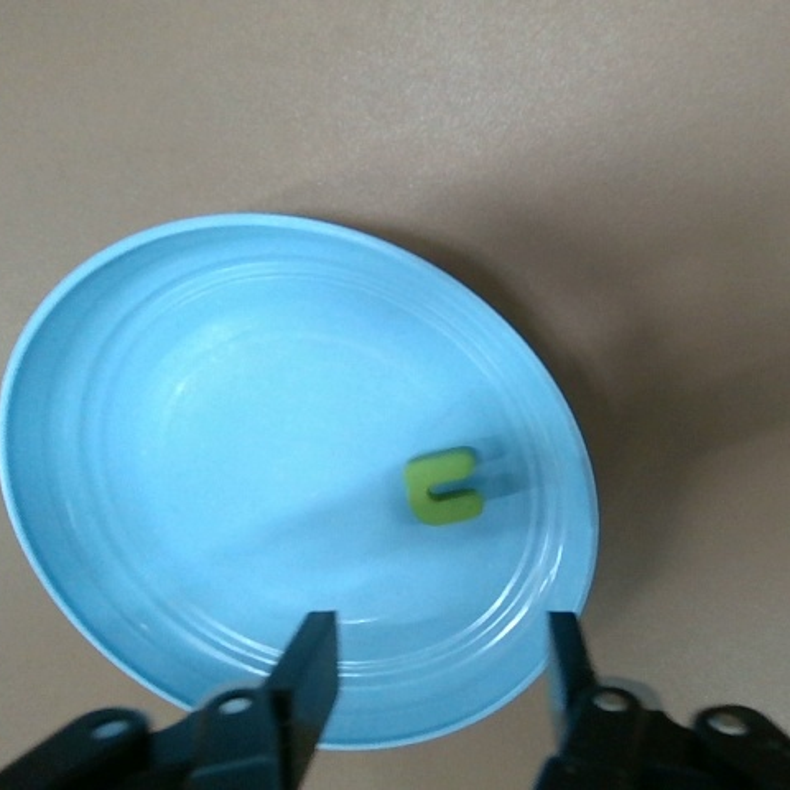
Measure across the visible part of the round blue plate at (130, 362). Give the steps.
True span ≈ 19.4 cm
Opposite edges: (1, 393), (594, 562)
Apparent span = √((594 − 1)² + (562 − 393)²) = 617 px
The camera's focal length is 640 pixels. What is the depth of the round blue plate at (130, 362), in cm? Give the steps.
Depth = focal length × true span / apparent span = 640 × 19.4 / 617 = 20.1 cm
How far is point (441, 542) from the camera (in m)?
0.227
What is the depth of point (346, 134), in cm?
18.8
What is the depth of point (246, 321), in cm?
20.6
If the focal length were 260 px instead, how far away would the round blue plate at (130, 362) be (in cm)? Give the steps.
Depth = focal length × true span / apparent span = 260 × 19.4 / 617 = 8.2 cm
